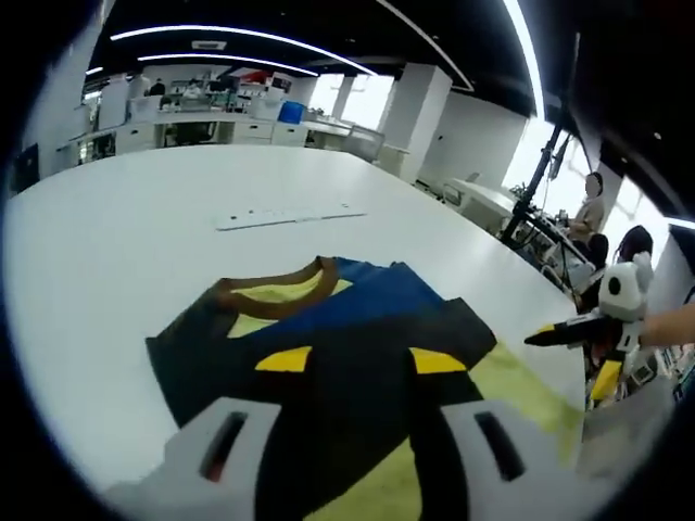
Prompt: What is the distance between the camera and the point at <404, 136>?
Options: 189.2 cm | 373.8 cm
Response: 373.8 cm

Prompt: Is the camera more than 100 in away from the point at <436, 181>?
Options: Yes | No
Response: Yes

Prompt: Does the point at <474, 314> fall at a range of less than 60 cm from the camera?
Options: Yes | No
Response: Yes

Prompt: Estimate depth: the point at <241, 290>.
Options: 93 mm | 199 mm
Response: 199 mm

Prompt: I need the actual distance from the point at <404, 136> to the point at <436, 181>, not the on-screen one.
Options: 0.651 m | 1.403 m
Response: 1.403 m

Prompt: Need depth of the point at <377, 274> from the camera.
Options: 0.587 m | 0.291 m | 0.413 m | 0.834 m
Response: 0.291 m

